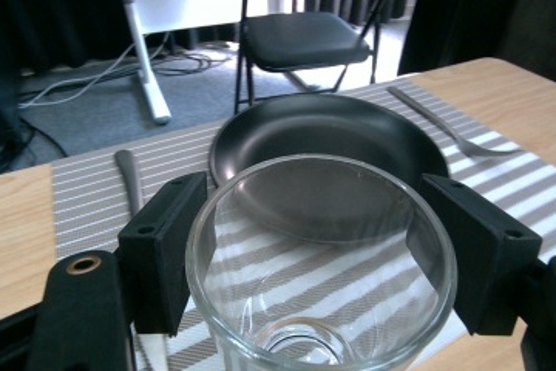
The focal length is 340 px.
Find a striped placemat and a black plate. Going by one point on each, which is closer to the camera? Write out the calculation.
Striped placemat: pixel (547, 200), depth ~ 30.7 cm
Black plate: pixel (337, 125), depth ~ 35.7 cm
Depths: 30.7 < 35.7
Closer to the camera: striped placemat
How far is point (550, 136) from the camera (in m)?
0.384
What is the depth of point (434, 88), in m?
0.458
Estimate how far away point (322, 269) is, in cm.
13.0
